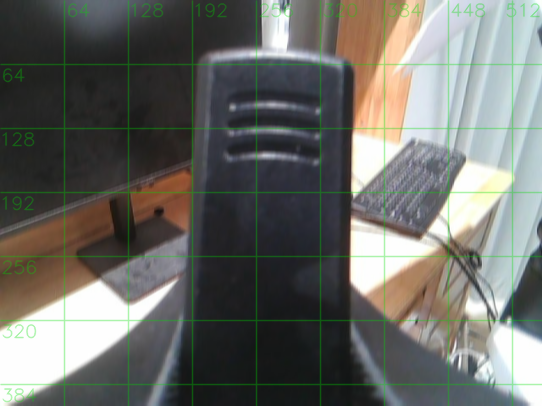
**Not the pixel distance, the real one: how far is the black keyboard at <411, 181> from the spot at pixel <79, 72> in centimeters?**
70.3 cm

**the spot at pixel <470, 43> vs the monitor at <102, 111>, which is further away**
The spot at pixel <470, 43>

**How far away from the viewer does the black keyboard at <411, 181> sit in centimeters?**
93.0 cm

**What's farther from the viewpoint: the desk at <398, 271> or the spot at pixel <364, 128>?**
The spot at pixel <364, 128>

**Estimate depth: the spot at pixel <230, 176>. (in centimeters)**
8.0 cm

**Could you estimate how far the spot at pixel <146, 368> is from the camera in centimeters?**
6.7 cm

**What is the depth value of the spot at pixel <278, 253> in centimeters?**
7.7 cm

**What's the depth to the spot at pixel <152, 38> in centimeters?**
58.9 cm

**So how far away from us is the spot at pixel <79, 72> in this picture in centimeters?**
52.8 cm

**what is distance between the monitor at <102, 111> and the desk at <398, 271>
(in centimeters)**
52.0 cm

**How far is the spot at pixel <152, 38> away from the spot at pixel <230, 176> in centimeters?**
56.7 cm

